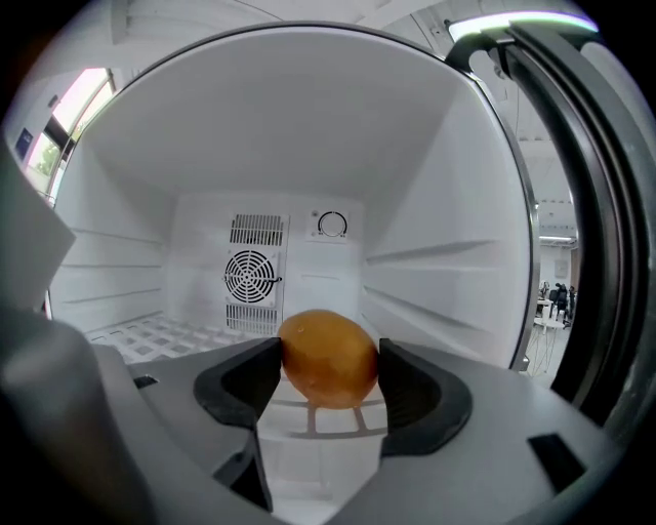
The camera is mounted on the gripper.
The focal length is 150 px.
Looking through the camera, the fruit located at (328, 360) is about nine centimetres away.
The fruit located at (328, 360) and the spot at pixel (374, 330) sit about ten centimetres from each other.
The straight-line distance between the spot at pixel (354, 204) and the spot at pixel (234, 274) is twenty-two centimetres.
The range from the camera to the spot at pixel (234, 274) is twenty-two centimetres.
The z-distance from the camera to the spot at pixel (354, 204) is twenty-four centimetres.
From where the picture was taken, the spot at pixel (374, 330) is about seventeen centimetres away.
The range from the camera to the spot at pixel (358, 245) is twenty-four centimetres.
